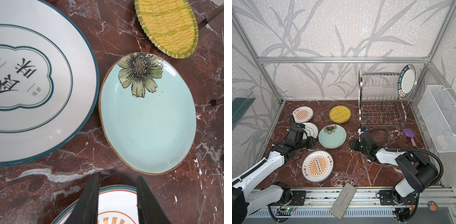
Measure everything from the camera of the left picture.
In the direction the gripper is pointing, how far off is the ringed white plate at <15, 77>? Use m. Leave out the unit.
0.10
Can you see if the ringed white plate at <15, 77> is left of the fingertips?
yes
